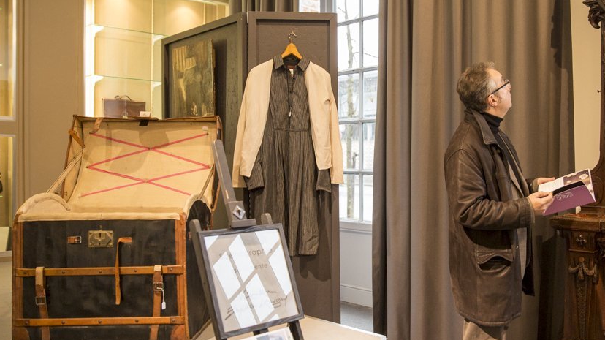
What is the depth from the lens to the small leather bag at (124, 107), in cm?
448.8
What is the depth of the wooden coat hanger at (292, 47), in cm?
307.6
